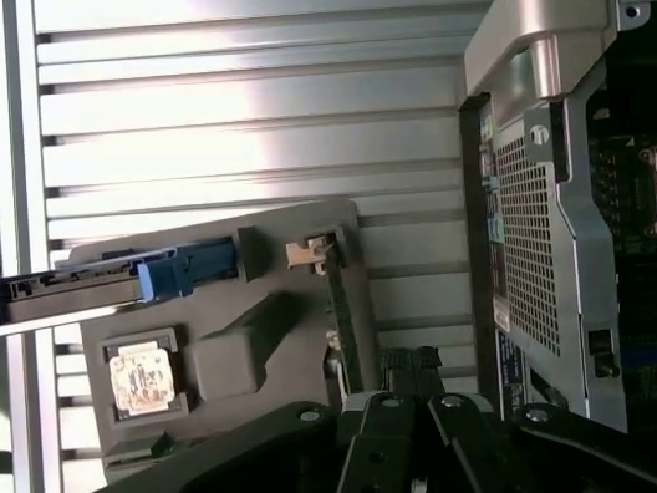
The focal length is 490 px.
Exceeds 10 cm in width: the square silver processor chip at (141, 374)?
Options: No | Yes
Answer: No
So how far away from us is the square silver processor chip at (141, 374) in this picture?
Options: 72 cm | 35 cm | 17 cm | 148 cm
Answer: 35 cm
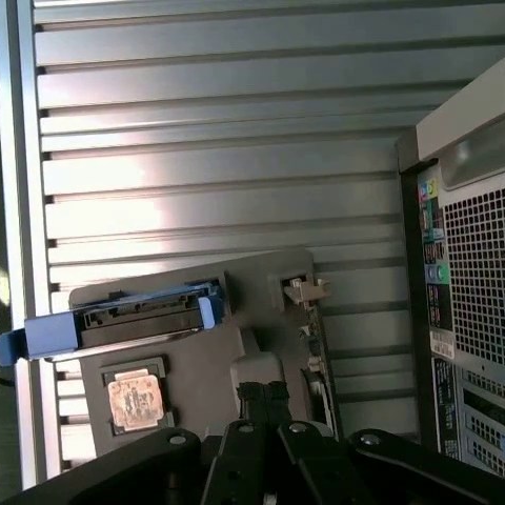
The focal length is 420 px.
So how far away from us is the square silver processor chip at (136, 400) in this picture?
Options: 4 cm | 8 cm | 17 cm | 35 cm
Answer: 35 cm
